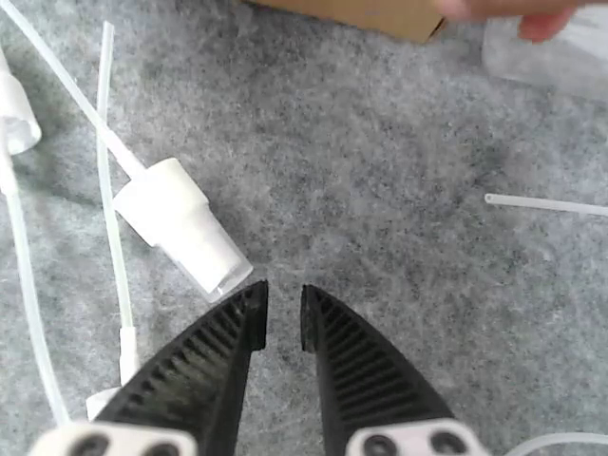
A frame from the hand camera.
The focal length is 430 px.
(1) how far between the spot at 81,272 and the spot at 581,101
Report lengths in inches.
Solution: roughly 7.4 inches
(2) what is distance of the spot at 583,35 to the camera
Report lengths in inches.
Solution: roughly 6.7 inches
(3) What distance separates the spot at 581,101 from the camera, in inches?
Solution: roughly 6.5 inches
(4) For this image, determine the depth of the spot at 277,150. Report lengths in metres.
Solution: roughly 0.148 metres
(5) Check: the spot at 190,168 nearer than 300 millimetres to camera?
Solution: yes
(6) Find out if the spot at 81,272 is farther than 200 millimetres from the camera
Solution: no
